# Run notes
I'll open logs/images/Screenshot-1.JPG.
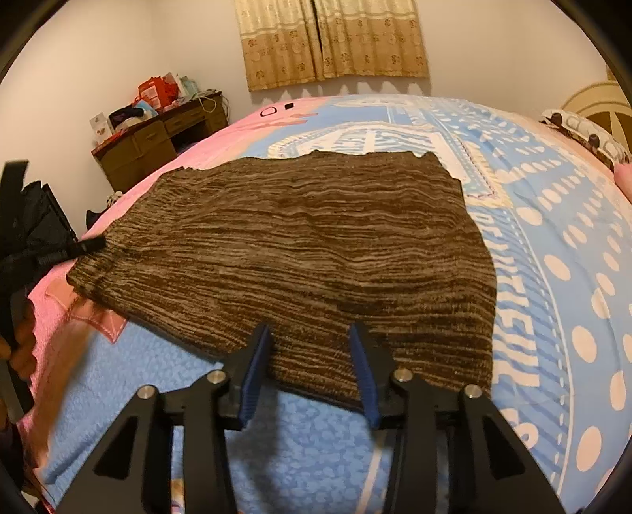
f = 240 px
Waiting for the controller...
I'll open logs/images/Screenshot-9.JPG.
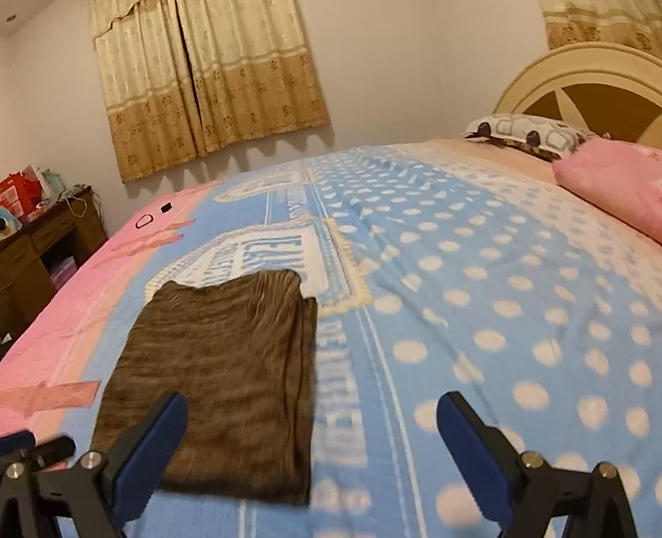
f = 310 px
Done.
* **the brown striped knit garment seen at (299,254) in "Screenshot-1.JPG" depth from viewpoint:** 5.8in
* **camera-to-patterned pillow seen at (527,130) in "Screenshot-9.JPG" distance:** 34.6in
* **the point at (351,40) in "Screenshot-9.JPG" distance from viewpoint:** 64.6in
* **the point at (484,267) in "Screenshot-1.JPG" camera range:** 4.0in
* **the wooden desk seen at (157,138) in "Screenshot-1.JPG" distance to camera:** 46.6in
